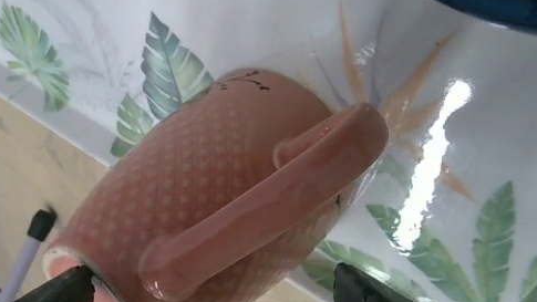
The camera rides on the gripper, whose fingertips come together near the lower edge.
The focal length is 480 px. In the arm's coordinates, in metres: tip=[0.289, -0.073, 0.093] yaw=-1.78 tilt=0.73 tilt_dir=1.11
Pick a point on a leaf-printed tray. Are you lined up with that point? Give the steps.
Leaf-printed tray: at (517, 198)
Spot straight below the gripper: (212, 300)
Gap right in the picture ≈ 0.059 m
Gap up in the picture ≈ 0.021 m
Picture right, in the arm's axes = (cos(yaw), sin(yaw)) = (cos(-1.78), sin(-1.78)) = (-0.208, -0.978)
Picture up, in the arm's axes = (-sin(yaw), cos(yaw)) = (0.978, -0.208)
Move = gap right × picture right + gap up × picture up = 0.059 × (-0.208, -0.978) + 0.021 × (0.978, -0.208) = (0.008, -0.062) m
New position = tip + move = (0.289, -0.073) + (0.008, -0.062) = (0.297, -0.135) m
Length of the move = √(0.008² + (-0.062)²) = 0.063 m
Lined up (within 0.02 m)? 0.063 ≥ 0.02, so no
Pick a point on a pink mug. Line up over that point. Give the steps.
Pink mug: at (237, 220)
Spot straight below the gripper: (212, 300)
Gap right in the picture ≈ 0.008 m
Gap up in the picture ≈ 0.034 m
Picture right, in the arm's axes = (cos(yaw), sin(yaw)) = (cos(-1.78), sin(-1.78)) = (-0.208, -0.978)
Picture up, in the arm's axes = (-sin(yaw), cos(yaw)) = (0.978, -0.208)
Move = gap right × picture right + gap up × picture up = 0.008 × (-0.208, -0.978) + 0.034 × (0.978, -0.208) = (0.032, -0.015) m
New position = tip + move = (0.289, -0.073) + (0.032, -0.015) = (0.321, -0.088) m
Length of the move = √(0.032² + (-0.015)²) = 0.035 m
Lined up before the move (within 0.02 m)? 0.035 ≥ 0.02, so no
